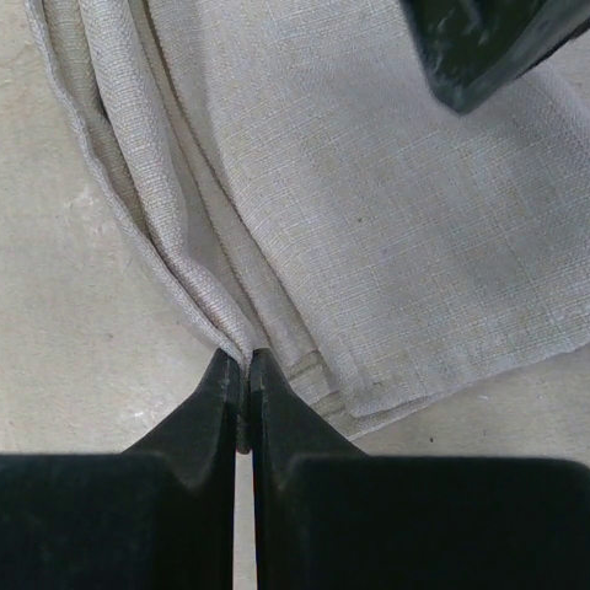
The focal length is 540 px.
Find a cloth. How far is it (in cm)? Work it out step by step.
Position in the image: (416, 245)
Opposite edges: (130, 241), (559, 79)
Size in the image = sqrt((559 - 130)**2 + (241 - 79)**2) = 459 px
Real size ~ 12.9 cm
Distance = focal length * real size / size in the image = 540 * 12.9 / 459 = 15.2 cm
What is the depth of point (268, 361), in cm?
12.9
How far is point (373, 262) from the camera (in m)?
0.16
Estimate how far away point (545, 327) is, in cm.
14.8
